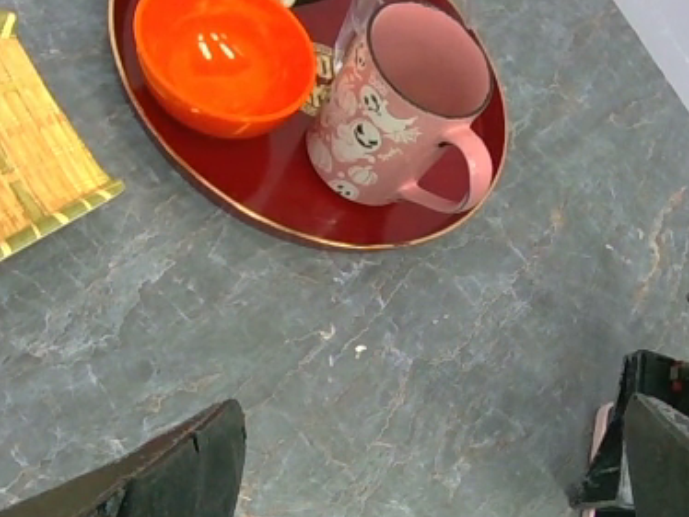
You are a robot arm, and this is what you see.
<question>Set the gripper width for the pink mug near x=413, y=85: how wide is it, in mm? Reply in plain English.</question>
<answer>The physical width of the pink mug near x=413, y=85 comes out to 105 mm.</answer>
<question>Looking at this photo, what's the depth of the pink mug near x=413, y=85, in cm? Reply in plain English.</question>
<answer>The distance between the lens and the pink mug near x=413, y=85 is 42.4 cm.</answer>
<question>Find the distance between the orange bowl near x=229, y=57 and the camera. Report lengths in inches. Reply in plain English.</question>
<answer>The camera is separated from the orange bowl near x=229, y=57 by 18.6 in.</answer>
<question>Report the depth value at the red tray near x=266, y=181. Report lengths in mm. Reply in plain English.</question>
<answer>The red tray near x=266, y=181 sits 485 mm from the camera.</answer>
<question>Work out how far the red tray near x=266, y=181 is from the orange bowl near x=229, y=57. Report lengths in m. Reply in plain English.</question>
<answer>The real-world distance between the red tray near x=266, y=181 and the orange bowl near x=229, y=57 is approximately 0.083 m.</answer>
